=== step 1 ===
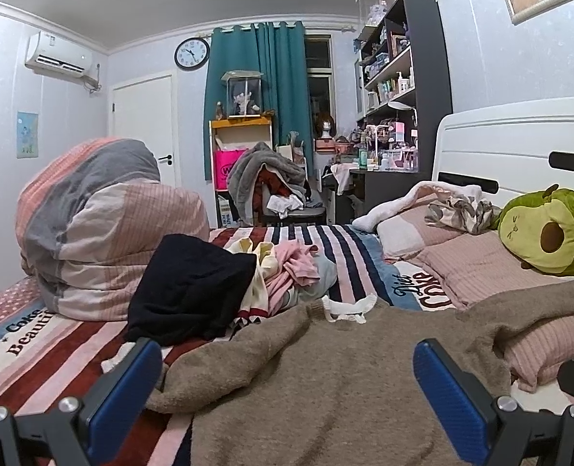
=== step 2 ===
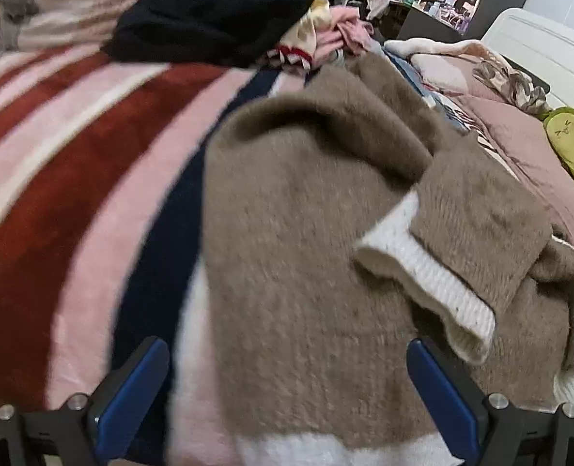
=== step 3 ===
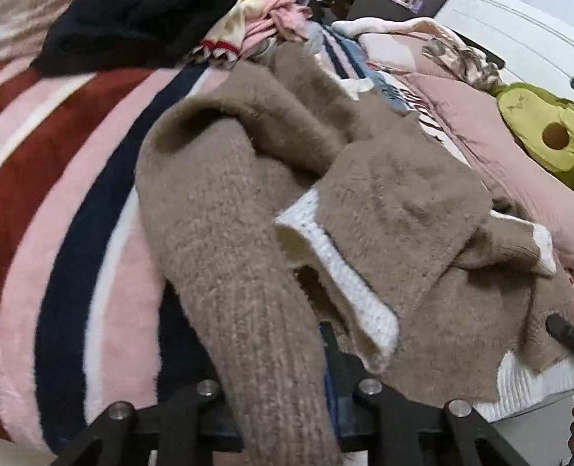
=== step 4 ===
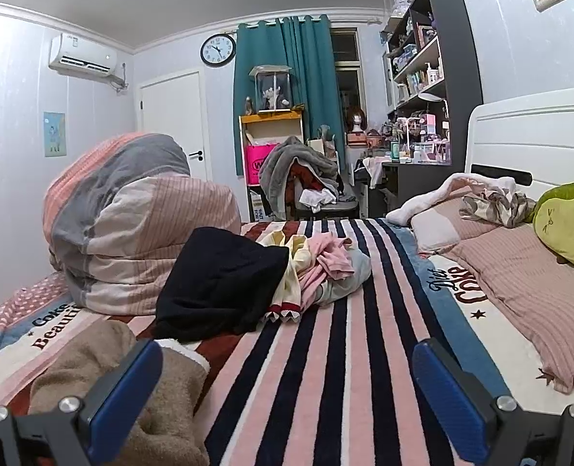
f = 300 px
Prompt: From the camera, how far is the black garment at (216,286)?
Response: Around 23.2 inches

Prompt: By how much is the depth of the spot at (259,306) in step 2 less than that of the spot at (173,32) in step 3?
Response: 9.2 inches

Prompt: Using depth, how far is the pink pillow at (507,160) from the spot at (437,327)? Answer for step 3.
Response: Around 18.6 inches

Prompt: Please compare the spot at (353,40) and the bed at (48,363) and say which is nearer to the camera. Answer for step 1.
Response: The bed at (48,363)

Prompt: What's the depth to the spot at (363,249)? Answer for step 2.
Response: Around 5.9 inches

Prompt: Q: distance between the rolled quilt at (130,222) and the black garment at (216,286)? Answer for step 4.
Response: Around 11.9 inches

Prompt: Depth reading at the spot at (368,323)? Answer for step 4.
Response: Around 22.9 inches

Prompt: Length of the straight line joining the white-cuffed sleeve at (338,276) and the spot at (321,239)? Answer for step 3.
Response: Around 0.9 inches

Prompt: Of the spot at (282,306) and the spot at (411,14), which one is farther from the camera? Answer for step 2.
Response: The spot at (411,14)

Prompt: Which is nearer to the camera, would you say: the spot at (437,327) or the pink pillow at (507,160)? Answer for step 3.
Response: The spot at (437,327)

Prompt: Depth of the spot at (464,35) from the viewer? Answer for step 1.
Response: Around 46.4 inches

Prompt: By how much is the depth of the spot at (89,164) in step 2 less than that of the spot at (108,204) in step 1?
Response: 19.5 inches

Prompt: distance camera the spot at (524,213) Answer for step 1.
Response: Around 26.5 inches

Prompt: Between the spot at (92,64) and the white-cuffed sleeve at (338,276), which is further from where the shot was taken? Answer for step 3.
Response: The spot at (92,64)

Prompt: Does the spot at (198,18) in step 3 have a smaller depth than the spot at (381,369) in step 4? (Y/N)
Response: Y

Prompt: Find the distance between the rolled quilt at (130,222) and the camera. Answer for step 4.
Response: Around 26.8 inches

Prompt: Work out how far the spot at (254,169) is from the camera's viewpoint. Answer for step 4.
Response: Around 114.7 inches

